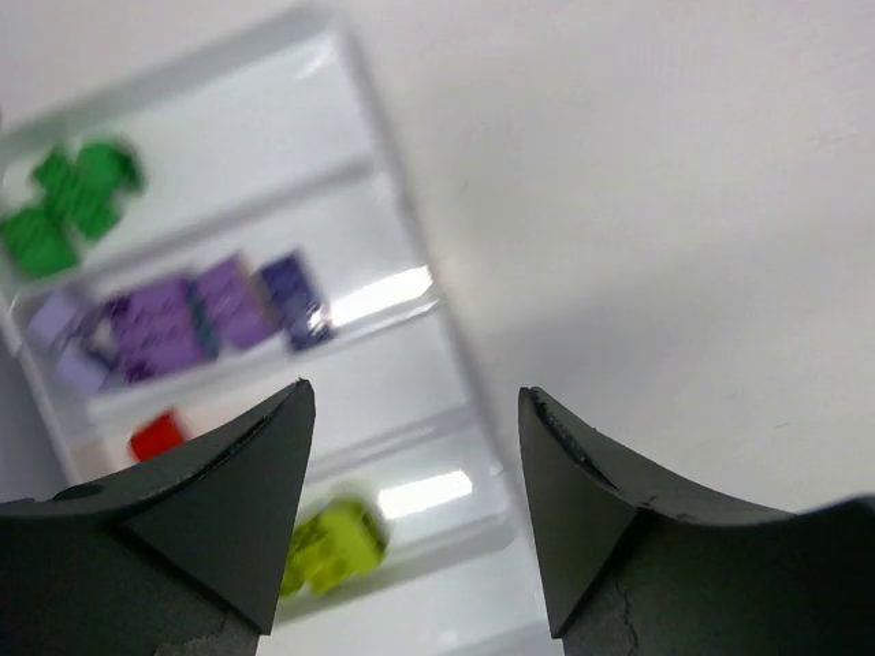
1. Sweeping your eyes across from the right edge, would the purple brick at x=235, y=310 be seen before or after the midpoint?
After.
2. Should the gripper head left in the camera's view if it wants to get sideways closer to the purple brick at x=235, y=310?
Yes.
